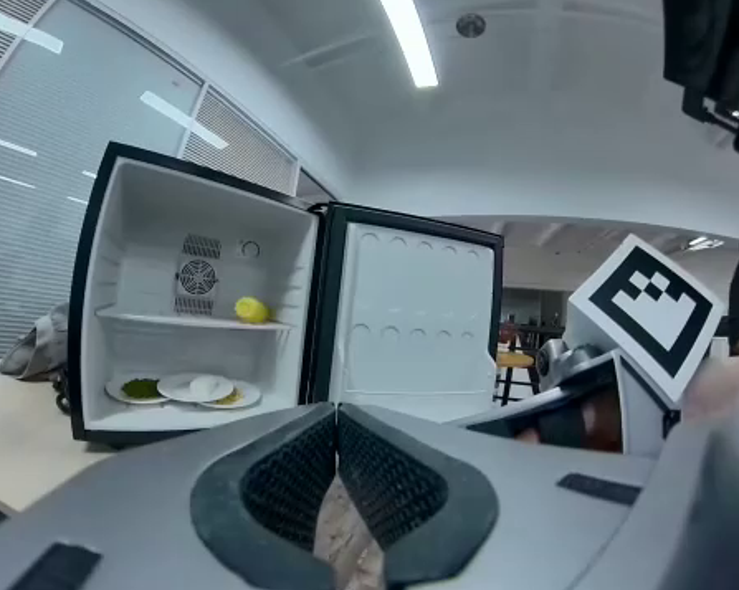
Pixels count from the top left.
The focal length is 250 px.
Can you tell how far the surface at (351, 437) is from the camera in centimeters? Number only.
10
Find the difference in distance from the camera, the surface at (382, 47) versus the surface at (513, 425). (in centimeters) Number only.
163
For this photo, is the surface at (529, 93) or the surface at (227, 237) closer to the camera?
surface at (227, 237)
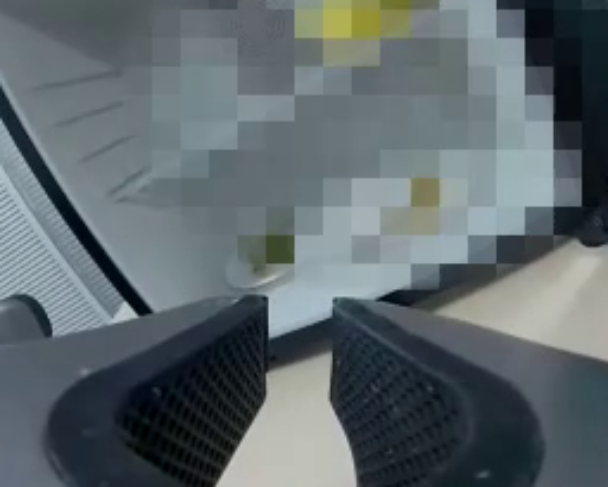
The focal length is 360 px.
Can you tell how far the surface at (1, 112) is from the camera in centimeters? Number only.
25
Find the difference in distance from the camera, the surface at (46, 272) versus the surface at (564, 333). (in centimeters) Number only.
103
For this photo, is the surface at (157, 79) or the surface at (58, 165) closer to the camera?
surface at (58, 165)
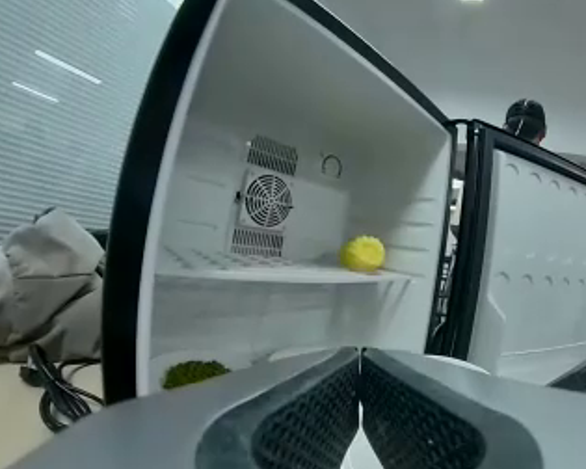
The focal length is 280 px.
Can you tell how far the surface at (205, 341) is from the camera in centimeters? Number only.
41
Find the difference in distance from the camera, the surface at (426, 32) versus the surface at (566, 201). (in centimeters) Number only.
203
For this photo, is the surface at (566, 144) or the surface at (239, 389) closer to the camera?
surface at (239, 389)
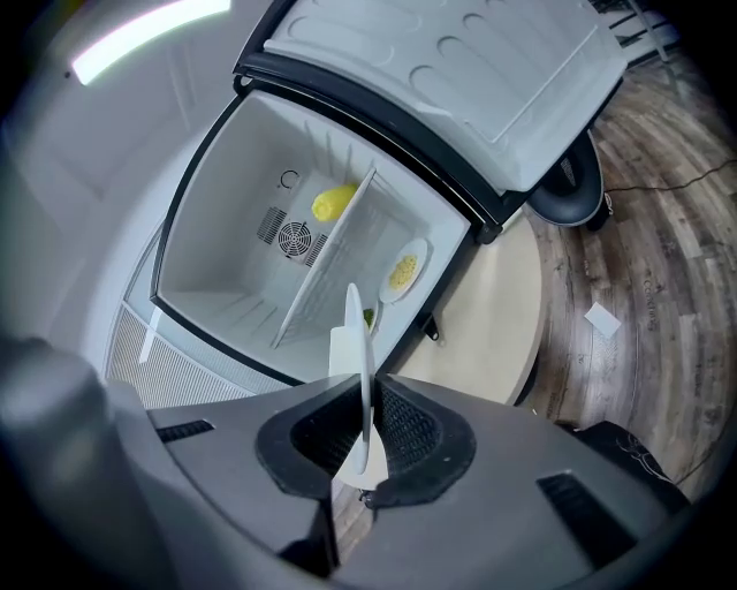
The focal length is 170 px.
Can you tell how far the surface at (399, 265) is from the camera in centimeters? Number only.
38
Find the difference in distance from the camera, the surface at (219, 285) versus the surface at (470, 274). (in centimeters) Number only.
6
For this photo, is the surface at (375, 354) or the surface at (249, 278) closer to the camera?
surface at (375, 354)
